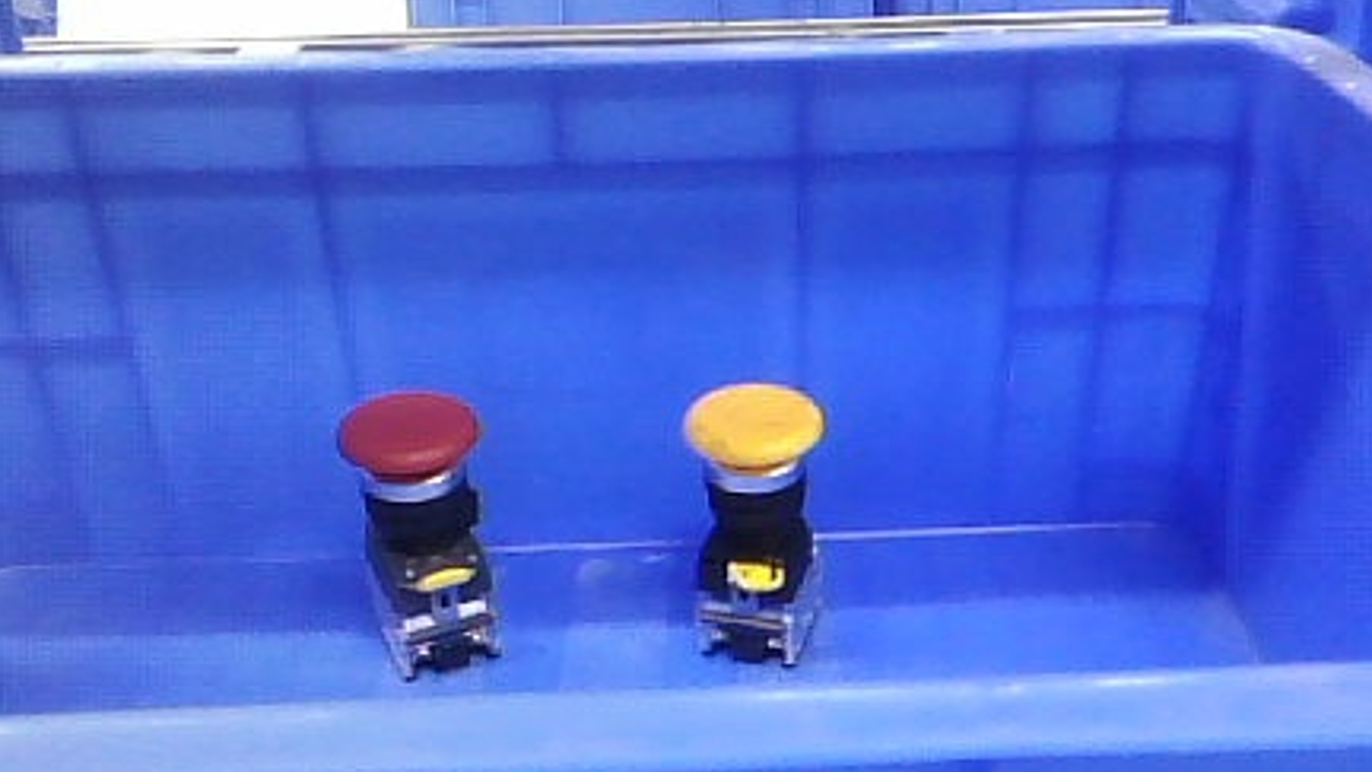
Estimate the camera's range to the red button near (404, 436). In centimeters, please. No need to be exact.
43 cm
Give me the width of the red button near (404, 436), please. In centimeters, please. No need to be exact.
4 cm
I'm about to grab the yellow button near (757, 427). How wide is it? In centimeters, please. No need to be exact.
4 cm
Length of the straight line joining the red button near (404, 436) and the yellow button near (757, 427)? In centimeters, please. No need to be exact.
10 cm
